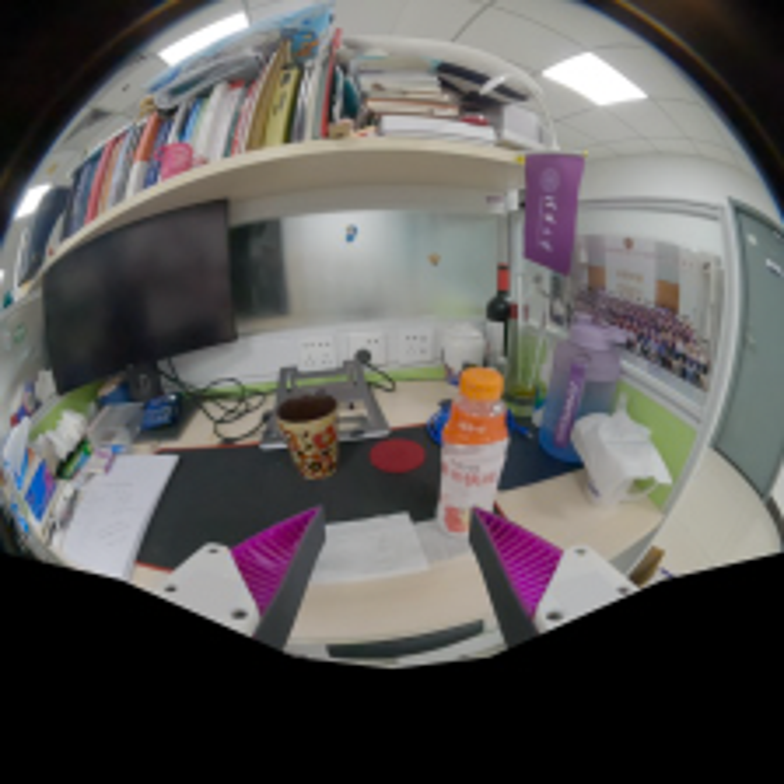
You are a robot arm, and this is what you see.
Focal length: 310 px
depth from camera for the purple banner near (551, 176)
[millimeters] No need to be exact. about 328 millimetres
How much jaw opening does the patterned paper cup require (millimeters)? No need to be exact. about 71 millimetres
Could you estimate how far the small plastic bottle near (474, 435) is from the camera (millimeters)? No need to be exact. about 251 millimetres
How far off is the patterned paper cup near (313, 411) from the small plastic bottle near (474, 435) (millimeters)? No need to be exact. about 278 millimetres
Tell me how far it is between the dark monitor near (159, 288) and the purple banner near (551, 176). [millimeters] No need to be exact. about 754 millimetres
